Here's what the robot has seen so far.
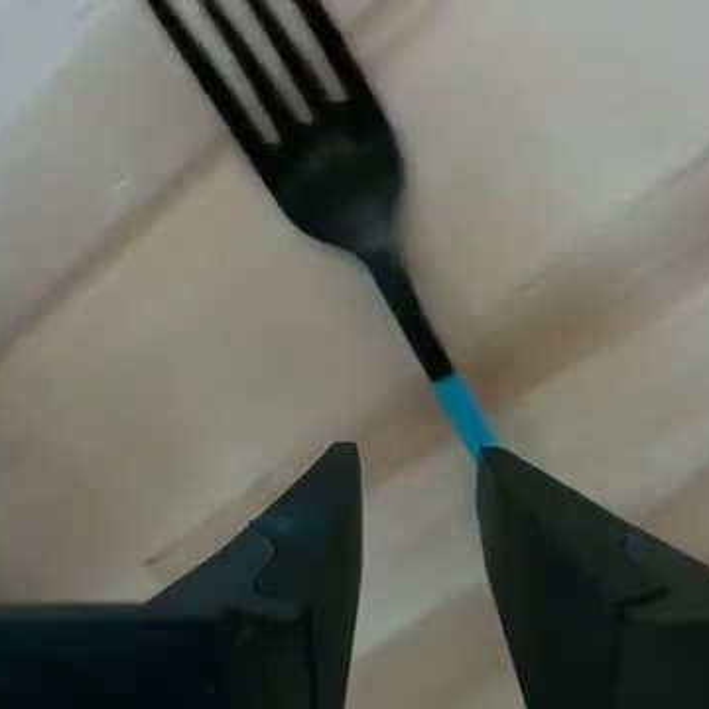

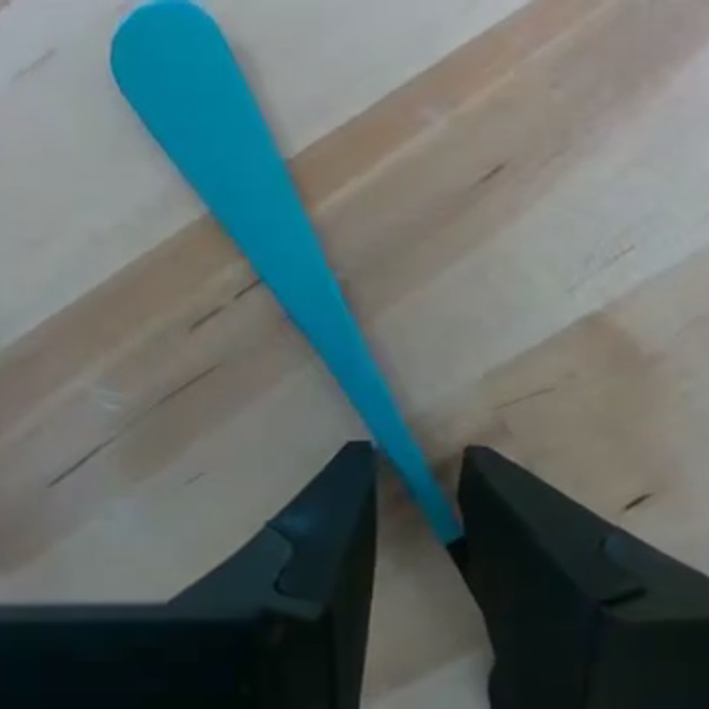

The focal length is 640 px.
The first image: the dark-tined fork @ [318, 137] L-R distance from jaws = left by 0.7 inches
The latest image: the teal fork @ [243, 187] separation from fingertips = 2.2 inches
